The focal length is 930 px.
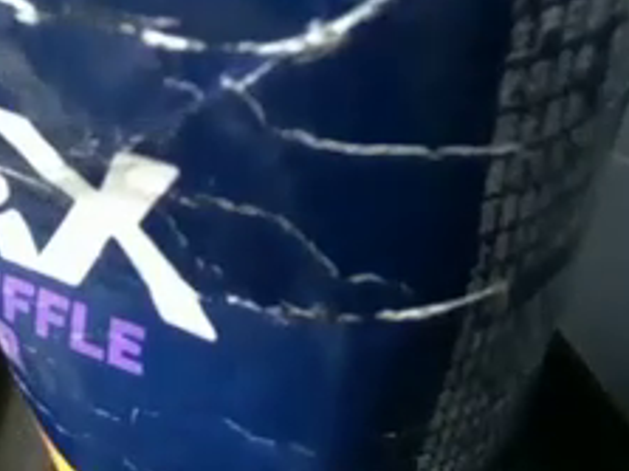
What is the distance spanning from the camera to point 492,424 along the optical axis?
3.06 inches

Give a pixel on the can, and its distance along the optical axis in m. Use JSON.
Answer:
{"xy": [252, 184], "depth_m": 0.056}

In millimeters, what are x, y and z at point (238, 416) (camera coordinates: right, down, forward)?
(-6, 14, 69)

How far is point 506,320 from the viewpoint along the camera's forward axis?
0.070 metres

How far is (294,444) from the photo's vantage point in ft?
0.233

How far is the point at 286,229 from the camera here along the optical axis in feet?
0.190

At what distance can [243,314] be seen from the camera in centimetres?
6.3

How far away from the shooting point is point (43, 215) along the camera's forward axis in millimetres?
61

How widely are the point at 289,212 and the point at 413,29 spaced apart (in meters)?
0.013

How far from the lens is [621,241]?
0.809 ft

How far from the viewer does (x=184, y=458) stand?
0.073 meters

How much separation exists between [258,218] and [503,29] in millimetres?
18

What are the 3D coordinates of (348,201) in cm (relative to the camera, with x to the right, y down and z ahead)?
(0.2, -0.2, 5.7)

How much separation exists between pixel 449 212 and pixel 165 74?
2.0cm
